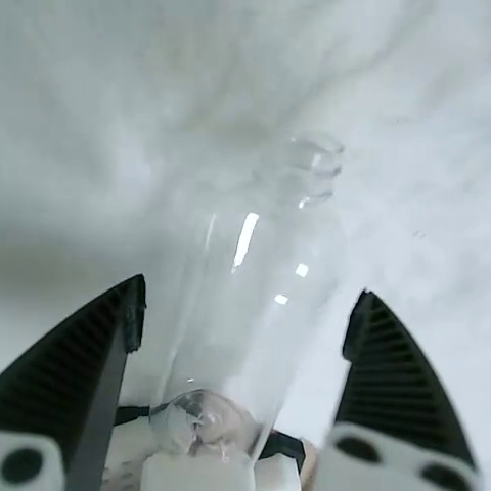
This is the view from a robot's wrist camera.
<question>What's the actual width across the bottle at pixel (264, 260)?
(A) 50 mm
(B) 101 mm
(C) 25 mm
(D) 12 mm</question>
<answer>(A) 50 mm</answer>
